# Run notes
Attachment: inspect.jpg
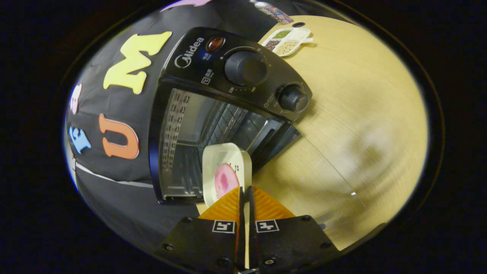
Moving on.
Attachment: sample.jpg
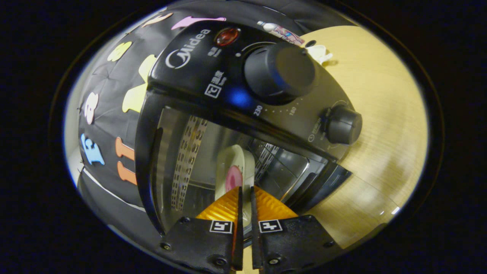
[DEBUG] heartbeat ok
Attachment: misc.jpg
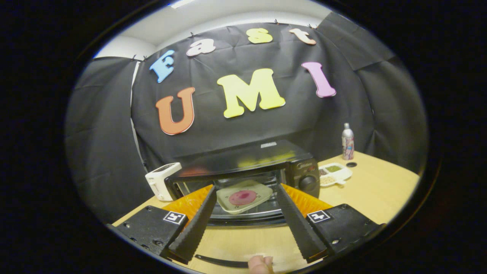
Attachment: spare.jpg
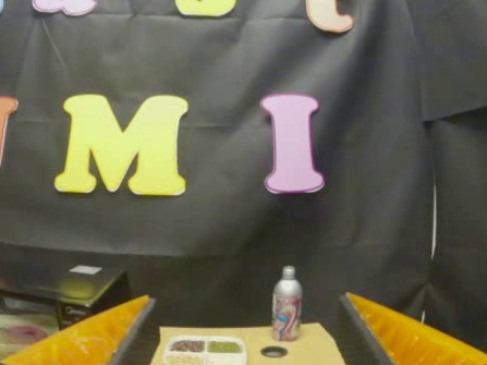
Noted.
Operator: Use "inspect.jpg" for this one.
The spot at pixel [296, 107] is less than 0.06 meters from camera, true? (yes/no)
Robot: no
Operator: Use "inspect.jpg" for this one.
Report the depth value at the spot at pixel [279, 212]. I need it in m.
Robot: Approximately 0.08 meters.
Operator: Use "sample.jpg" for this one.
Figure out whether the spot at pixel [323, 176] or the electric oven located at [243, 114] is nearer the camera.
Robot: The electric oven located at [243, 114].
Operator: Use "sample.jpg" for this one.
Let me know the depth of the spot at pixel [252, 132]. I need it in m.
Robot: I'd say 0.07 meters.
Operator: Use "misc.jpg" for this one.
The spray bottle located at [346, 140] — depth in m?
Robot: The camera is 0.42 meters from the spray bottle located at [346, 140].
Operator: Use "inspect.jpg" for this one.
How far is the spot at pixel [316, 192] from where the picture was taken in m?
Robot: The depth is 0.15 meters.
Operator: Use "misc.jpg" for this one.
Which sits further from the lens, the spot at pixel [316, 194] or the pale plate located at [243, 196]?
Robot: Farther: the pale plate located at [243, 196]
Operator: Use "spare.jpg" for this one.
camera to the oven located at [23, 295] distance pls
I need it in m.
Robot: 0.42 meters from the camera.
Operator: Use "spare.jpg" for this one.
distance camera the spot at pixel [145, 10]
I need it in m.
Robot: Close to 0.89 meters.
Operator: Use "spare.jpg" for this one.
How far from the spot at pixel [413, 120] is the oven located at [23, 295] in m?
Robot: Approximately 1.05 meters.
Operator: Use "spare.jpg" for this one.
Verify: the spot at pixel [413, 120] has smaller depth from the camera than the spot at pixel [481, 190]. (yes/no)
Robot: no
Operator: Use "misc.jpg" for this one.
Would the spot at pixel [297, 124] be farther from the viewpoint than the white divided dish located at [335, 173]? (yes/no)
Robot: yes
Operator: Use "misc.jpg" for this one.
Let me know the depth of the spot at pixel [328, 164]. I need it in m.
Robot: 0.48 meters from the camera.
